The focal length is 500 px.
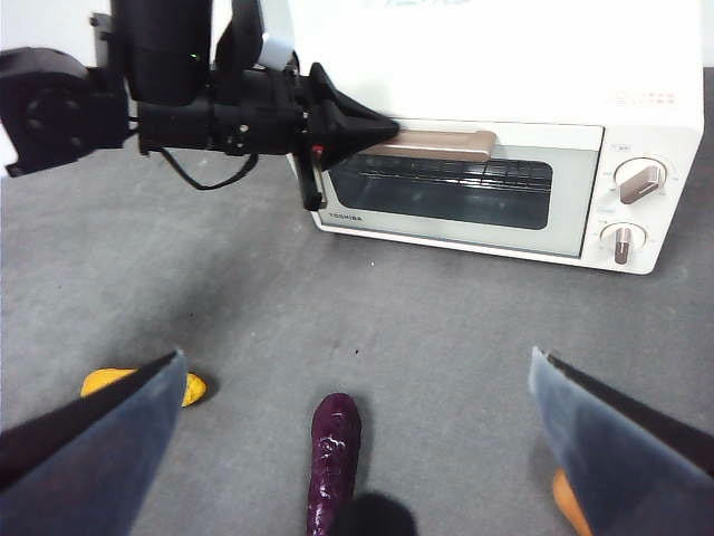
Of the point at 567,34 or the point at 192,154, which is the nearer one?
the point at 567,34

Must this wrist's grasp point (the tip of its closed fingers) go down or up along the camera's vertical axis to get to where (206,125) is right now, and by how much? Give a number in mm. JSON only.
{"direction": "up", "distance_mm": 125}

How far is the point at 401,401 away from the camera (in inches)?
19.07

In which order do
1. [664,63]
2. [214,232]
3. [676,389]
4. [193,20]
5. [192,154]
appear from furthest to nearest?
1. [192,154]
2. [214,232]
3. [676,389]
4. [664,63]
5. [193,20]

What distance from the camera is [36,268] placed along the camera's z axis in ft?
2.312

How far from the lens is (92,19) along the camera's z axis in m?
0.312

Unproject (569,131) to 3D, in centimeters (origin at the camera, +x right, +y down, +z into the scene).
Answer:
(15.6, -10.4, 38.8)

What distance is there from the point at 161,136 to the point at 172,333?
30.4 cm

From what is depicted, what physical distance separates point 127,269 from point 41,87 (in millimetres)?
412

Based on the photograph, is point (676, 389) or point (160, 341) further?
point (160, 341)

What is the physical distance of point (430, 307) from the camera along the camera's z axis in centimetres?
54.2

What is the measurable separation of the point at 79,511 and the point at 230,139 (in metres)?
0.319

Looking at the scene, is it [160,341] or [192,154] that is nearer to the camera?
[160,341]

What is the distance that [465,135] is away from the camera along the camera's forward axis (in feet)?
1.358

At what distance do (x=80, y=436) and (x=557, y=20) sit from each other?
1.656 ft

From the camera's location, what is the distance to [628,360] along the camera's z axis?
466 millimetres

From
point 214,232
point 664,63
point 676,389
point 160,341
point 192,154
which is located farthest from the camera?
point 192,154

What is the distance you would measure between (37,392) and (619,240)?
635 mm

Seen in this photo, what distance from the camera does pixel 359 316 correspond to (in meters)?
0.552

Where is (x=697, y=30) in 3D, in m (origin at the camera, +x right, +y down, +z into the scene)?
(0.272, -0.194, 0.411)

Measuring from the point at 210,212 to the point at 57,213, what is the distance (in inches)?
10.25

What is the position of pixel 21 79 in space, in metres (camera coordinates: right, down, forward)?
(-0.194, -0.105, 0.284)

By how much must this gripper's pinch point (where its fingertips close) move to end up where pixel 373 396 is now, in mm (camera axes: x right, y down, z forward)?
(7, 102, 359)

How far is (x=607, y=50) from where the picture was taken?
1.376 feet

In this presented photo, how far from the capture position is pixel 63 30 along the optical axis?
1002mm

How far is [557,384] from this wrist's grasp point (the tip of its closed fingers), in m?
0.048

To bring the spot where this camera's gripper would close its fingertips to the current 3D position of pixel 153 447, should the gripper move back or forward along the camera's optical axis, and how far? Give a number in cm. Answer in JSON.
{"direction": "back", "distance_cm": 2.4}
